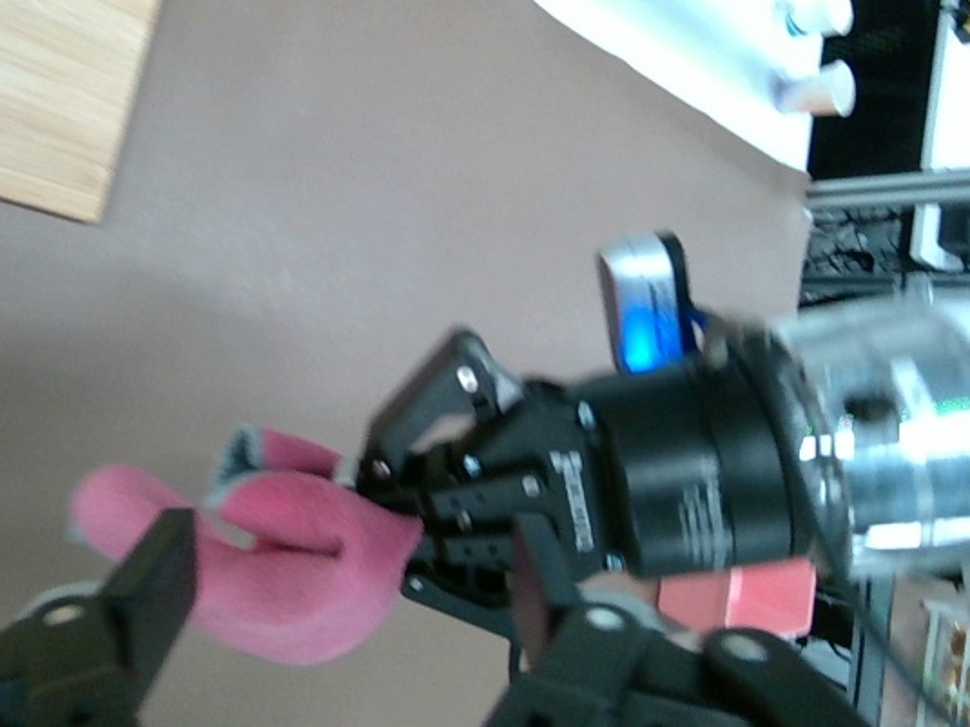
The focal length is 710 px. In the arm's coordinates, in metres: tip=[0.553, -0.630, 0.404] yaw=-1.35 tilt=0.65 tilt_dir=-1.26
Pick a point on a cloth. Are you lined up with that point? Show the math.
Cloth: at (305, 573)
Where the gripper would land, going straight down: (246, 502)
Gap right in the picture ≈ 0.009 m
Gap up in the picture ≈ -0.017 m
Picture right, in the arm's axes = (cos(yaw), sin(yaw)) = (cos(-1.35), sin(-1.35)) = (0.219, -0.976)
Picture up, in the arm's axes = (-sin(yaw), cos(yaw)) = (0.976, 0.219)
Move = gap right · picture right + gap up · picture up = 0.009 · (0.219, -0.976) + (-0.017) · (0.976, 0.219) = (-0.015, -0.013) m
Goal = tip + move = (0.553, -0.630) + (-0.015, -0.013) = (0.538, -0.643) m
Distance to move = √((-0.015)² + (-0.013)²) = 0.01985 m
Lined up (within 0.02 m)? 0.01985 < 0.02, so yes
